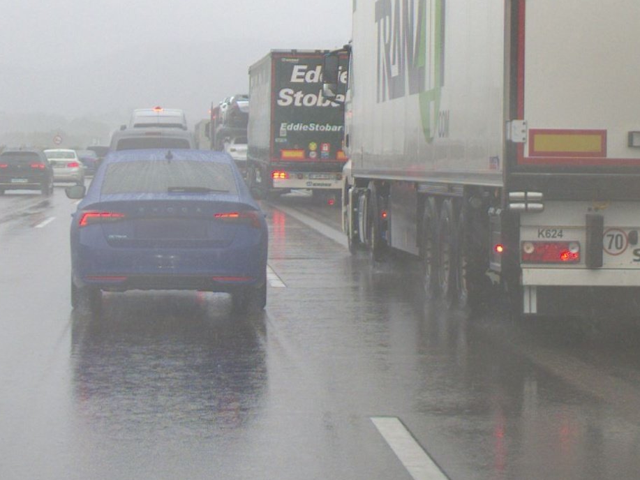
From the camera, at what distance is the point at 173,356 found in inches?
800

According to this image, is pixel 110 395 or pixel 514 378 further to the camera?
pixel 110 395

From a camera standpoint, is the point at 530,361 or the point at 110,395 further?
the point at 110,395

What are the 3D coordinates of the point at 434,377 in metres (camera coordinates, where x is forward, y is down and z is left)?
(17.08, 0.97, -0.81)

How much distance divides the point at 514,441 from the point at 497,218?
1.58 meters

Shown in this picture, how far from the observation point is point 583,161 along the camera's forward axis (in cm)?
1707

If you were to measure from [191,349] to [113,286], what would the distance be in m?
0.85

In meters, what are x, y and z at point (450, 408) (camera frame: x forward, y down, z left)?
(17.13, 1.19, -0.92)

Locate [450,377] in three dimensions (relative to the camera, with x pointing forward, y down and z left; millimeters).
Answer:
(17083, 970, -924)

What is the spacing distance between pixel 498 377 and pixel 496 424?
1.07 feet

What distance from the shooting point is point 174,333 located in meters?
20.3

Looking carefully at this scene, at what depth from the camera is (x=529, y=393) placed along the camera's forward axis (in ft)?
56.0

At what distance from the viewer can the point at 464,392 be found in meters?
17.2

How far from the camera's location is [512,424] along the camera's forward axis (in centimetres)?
1702

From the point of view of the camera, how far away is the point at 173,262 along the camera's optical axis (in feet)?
66.3

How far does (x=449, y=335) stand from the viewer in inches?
674

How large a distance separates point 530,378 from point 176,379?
421 cm

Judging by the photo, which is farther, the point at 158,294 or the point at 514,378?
the point at 158,294

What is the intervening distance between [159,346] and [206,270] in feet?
2.48

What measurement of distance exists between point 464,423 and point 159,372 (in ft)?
12.9

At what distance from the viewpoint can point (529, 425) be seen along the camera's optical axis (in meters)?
17.0
